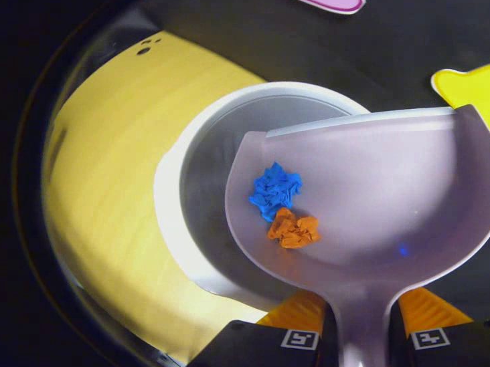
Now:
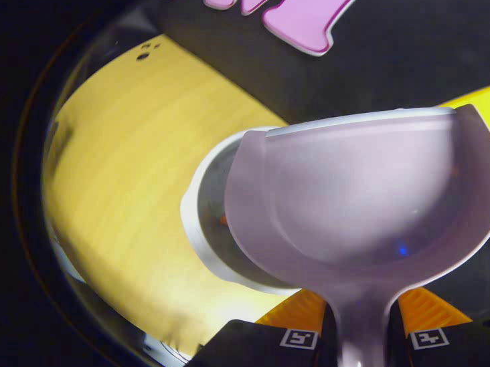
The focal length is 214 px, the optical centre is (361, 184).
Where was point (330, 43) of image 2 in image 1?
[362, 0]
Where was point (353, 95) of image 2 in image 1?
[390, 57]
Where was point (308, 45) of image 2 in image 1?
[336, 5]
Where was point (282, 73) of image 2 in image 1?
[301, 44]
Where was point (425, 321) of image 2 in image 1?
on the gripper
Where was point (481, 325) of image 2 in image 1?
on the gripper
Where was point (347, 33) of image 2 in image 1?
out of view
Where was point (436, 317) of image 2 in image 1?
on the gripper
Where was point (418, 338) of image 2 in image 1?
on the gripper
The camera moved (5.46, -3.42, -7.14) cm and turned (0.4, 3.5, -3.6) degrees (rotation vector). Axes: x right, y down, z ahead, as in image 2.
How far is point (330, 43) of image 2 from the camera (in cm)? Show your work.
Same point in image 1: (362, 0)
Lens distortion: too large to triangulate
Estimated depth ≈ 25.9 cm
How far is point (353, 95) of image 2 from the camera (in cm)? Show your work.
Same point in image 1: (390, 57)
Lens distortion: too large to triangulate
Estimated depth ≈ 33.6 cm
